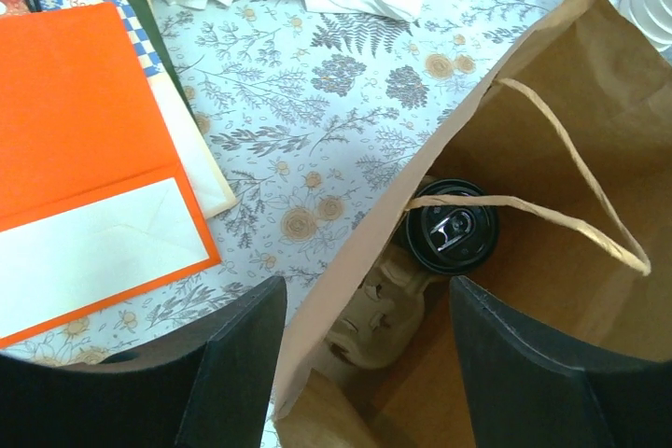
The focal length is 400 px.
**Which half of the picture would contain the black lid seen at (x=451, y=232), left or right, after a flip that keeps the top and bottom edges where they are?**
Left.

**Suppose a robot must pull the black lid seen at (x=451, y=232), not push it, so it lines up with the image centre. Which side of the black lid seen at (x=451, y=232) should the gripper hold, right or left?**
Left.

